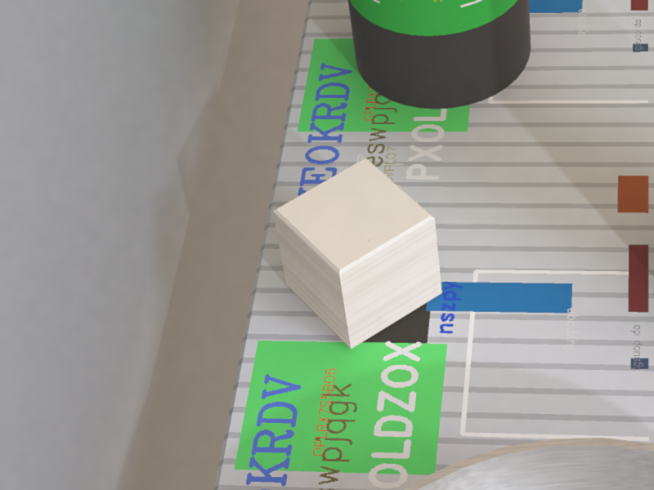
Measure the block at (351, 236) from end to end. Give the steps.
Real size ≈ 5.9 cm
Edges: (319, 184), (401, 317)
Apparent size = sqrt((401 - 319)^2 + (317 - 184)^2) = 156 px
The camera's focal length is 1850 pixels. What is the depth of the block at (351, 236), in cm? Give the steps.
Depth = focal length * real size / apparent size = 1850 * 5.9 / 156 = 70.0 cm
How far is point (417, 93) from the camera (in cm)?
77.2
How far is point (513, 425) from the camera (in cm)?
65.7
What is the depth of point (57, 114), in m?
0.617
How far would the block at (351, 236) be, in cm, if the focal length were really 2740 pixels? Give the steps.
Depth = focal length * real size / apparent size = 2740 * 5.9 / 156 = 103.6 cm
